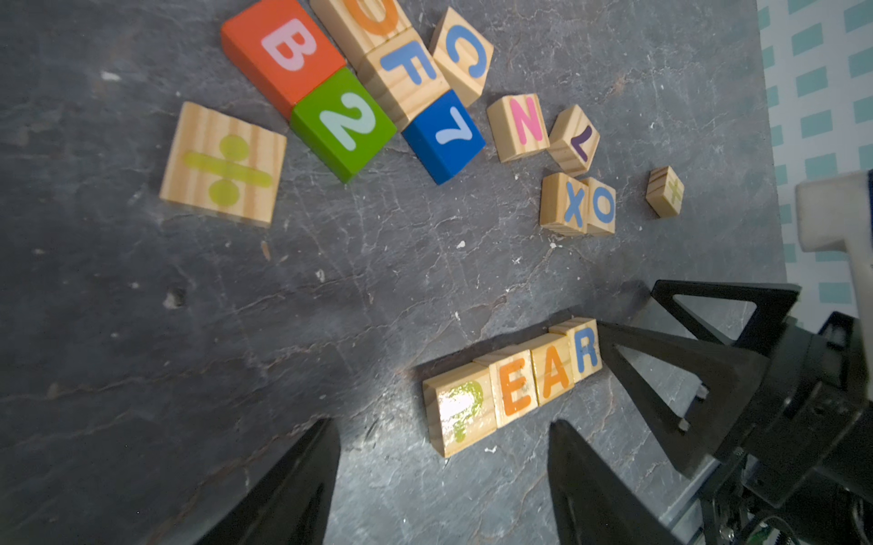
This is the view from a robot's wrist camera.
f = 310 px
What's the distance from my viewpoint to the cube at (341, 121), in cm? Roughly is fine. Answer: roughly 12 cm
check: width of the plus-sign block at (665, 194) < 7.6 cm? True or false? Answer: true
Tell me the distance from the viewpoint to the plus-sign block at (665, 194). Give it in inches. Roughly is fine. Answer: roughly 10 in
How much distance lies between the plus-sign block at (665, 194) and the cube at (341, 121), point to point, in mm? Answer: roughly 260 mm
